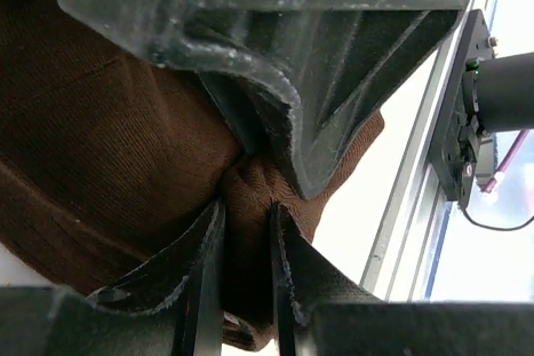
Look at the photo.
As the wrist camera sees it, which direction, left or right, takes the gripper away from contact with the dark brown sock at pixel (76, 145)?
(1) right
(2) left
(1) right

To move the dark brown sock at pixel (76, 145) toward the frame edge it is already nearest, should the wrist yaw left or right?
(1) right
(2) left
(1) right

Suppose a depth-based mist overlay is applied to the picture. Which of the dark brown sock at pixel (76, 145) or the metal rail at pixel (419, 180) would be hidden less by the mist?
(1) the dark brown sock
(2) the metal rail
(1) the dark brown sock

